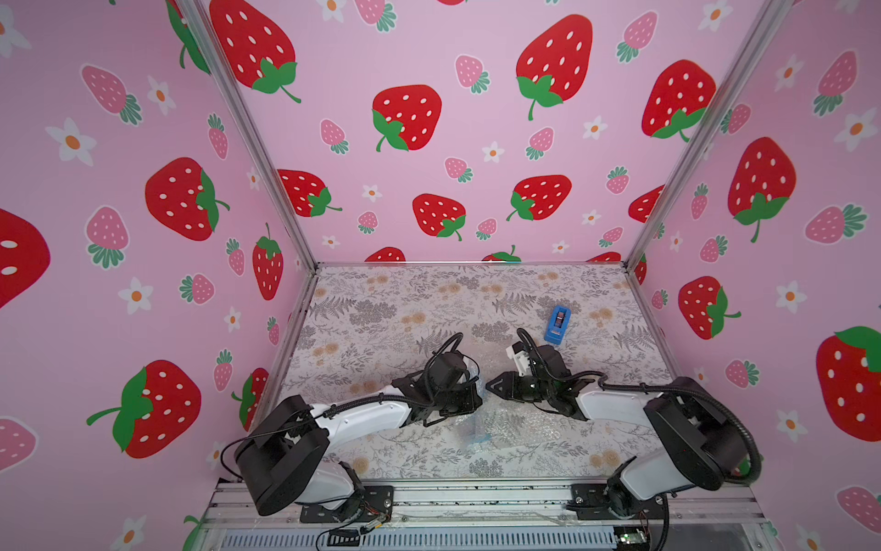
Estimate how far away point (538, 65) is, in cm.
79.4
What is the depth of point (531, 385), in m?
0.785
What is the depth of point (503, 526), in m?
0.730
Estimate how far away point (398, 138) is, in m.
0.920
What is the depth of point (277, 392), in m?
0.947
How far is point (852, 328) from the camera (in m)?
0.573
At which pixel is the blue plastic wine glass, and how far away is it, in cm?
(472, 430), 79.4 cm
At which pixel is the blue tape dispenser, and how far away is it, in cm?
(559, 320), 102.6 cm
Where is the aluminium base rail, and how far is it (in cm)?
(426, 514), 74.5 cm
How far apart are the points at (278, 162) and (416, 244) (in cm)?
48.8
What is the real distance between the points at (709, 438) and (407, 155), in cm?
91.5
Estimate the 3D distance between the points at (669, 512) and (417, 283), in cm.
91.0
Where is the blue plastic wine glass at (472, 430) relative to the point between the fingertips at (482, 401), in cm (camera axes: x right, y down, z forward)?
-2.8, 5.7, -4.2
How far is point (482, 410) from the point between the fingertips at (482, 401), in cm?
6.8
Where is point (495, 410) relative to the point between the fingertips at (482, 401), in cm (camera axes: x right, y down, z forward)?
3.9, 4.3, 5.5
